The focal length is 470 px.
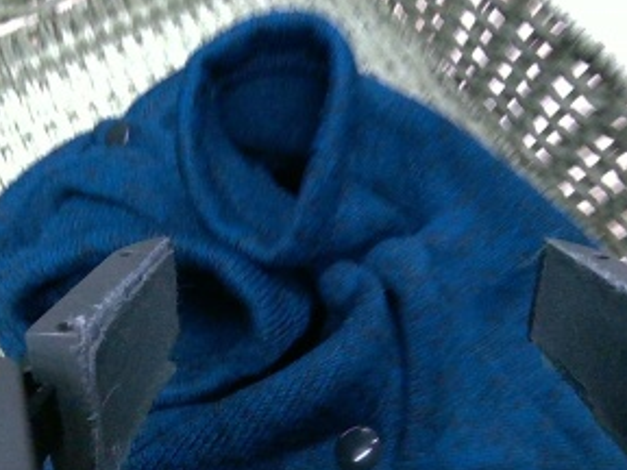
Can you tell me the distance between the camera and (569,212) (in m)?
0.175

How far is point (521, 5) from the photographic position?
0.500 ft

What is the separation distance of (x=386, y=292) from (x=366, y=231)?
0.067 ft

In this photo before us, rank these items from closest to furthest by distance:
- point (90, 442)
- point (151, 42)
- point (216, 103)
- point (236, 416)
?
point (90, 442), point (236, 416), point (216, 103), point (151, 42)

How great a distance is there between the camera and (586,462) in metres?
0.128

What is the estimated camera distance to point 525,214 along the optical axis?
0.162 meters

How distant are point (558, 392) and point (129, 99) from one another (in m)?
0.203

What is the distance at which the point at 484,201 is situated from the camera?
0.166 meters

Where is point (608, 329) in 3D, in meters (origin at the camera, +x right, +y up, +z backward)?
(0.047, -0.015, -0.075)

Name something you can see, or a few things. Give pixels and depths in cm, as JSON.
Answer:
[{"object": "crumpled dark-blue knitted cardigan", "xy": [332, 301], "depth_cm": 14.4}]

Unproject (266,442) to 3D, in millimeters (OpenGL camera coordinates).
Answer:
(-12, -55, -125)

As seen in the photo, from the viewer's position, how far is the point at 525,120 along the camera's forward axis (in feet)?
0.573

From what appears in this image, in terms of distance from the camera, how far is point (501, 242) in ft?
0.527

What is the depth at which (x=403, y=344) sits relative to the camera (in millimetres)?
141

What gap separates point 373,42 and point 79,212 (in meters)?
0.148

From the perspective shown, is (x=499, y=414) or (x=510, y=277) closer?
(x=499, y=414)

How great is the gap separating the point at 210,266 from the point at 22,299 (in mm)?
57

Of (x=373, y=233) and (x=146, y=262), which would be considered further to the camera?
(x=373, y=233)
